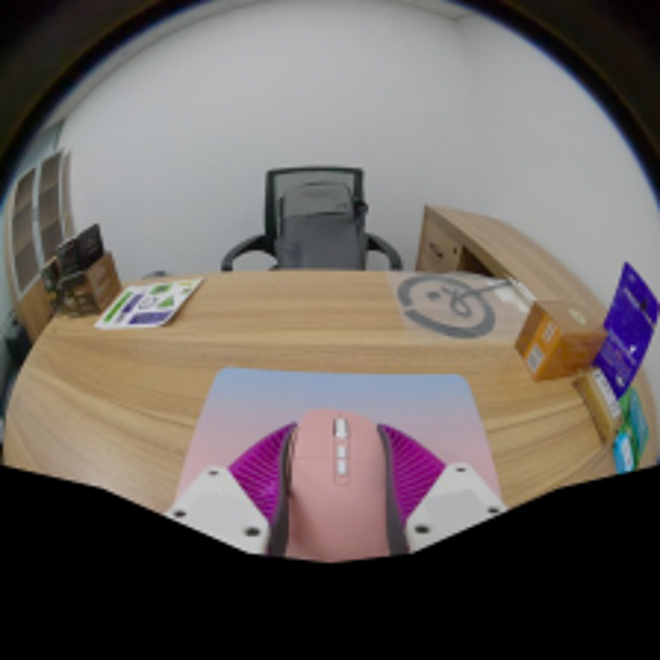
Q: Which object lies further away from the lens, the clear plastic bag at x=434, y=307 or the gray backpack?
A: That would be the gray backpack.
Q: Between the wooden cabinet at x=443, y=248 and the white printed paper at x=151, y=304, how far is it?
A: 925 millimetres
